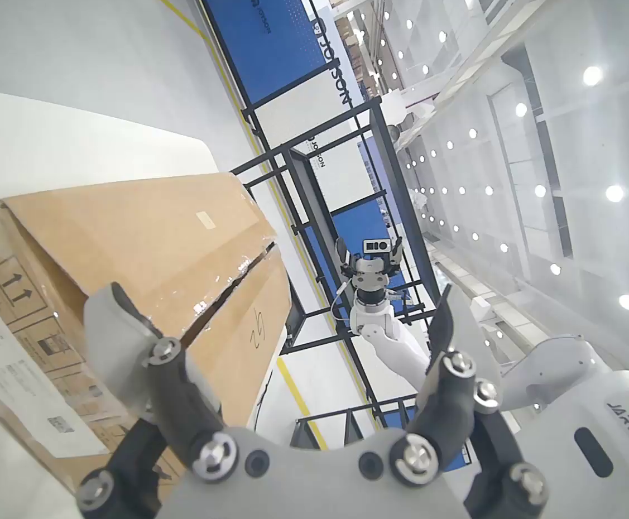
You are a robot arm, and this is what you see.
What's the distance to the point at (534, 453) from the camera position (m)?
Its depth is about 0.339 m.
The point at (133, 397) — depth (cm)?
Maybe 8.2 cm.
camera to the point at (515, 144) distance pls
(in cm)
It's 455.9 cm away.
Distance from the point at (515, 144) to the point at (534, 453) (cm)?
Close to 574.0 cm.
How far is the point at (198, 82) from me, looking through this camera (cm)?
It's roughly 222.8 cm from the lens.
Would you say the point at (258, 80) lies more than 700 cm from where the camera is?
no
